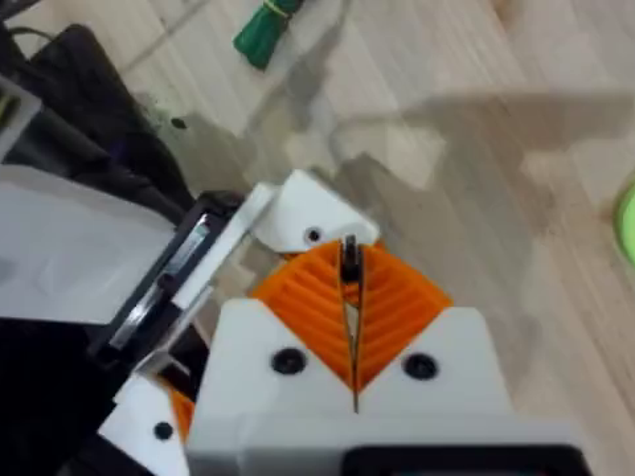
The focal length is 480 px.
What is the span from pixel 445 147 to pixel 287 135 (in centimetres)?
12.8

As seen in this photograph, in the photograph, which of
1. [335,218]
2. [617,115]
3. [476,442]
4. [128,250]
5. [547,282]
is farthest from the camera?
[547,282]

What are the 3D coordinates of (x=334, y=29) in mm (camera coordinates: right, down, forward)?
(13, -161, 371)

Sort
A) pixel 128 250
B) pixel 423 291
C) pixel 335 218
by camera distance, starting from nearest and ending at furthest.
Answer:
pixel 423 291 < pixel 128 250 < pixel 335 218

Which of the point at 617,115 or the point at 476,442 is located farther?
the point at 617,115

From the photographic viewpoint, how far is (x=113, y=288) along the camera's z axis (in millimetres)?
212

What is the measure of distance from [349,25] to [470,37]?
9.1cm

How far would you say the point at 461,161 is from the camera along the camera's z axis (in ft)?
1.217

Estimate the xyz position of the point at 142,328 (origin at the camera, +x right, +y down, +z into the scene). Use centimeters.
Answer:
(-8.2, 4.3, 23.3)

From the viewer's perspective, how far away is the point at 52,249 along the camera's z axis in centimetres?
17.9

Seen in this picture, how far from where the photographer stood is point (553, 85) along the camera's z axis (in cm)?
34.2

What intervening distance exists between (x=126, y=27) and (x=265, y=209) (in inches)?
11.13

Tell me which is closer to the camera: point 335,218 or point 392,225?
point 335,218

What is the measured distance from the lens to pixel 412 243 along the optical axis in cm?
39.7

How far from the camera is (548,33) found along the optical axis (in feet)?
1.097

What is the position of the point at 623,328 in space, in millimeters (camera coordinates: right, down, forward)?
(242, 72, 371)

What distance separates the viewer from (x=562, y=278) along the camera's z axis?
1.223 feet

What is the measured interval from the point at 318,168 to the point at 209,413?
30.1 centimetres

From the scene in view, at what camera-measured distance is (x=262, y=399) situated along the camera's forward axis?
0.405 ft

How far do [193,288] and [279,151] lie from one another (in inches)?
7.94

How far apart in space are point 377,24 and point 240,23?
11.1cm

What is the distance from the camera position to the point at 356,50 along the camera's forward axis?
1.216ft

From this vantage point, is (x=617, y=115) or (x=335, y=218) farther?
(x=617, y=115)
